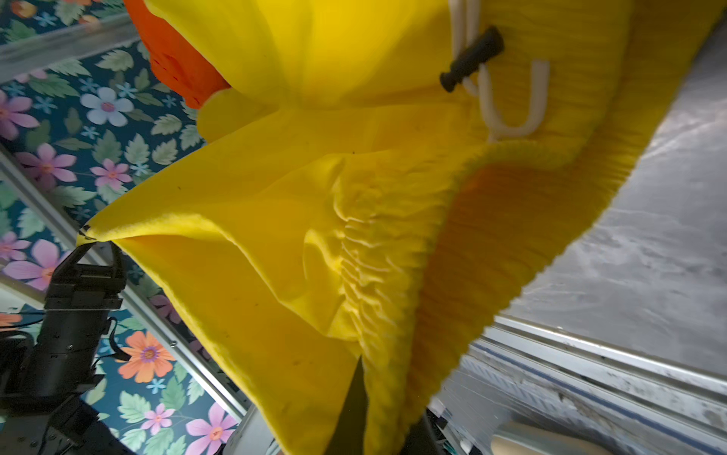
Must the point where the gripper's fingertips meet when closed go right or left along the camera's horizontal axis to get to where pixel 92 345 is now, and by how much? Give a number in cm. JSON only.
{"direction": "left", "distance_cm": 38.0}

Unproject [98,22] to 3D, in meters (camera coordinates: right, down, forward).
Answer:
(-0.654, -0.425, 0.589)

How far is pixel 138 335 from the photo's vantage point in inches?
24.11

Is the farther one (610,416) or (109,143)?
(109,143)

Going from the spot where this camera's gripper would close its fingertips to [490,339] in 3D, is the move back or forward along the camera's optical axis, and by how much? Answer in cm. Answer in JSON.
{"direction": "forward", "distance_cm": 17.0}

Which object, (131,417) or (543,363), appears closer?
(543,363)

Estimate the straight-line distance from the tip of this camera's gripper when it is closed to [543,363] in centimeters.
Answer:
20.1

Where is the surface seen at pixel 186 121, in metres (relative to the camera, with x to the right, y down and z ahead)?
(-0.527, -0.252, 0.689)

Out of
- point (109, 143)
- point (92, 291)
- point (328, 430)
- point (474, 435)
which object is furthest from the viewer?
point (109, 143)

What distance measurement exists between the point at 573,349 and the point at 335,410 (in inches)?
6.76

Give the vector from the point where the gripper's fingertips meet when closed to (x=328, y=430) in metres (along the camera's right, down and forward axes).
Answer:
(-0.024, 0.043, 0.026)

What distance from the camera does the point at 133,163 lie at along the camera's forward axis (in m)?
0.634

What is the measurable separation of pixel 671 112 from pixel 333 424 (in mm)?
175

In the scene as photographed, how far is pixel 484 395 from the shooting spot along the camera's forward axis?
36.9cm

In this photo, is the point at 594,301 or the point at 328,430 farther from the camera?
the point at 594,301

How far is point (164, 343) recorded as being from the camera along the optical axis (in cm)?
61.0

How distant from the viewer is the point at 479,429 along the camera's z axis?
0.498m

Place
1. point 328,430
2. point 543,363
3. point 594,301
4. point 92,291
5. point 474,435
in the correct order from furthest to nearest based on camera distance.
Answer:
1. point 474,435
2. point 92,291
3. point 543,363
4. point 594,301
5. point 328,430

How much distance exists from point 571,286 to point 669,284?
0.044 metres

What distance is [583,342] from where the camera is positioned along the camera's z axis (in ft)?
0.567

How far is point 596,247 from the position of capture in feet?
0.425

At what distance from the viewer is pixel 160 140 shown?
0.662 m

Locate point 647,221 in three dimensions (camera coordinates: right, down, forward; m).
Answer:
(0.113, 0.001, 0.107)

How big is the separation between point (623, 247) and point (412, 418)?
0.413 feet

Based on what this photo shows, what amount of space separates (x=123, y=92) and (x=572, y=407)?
1.010 meters

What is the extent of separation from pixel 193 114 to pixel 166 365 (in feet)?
2.019

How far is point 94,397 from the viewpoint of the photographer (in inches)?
22.55
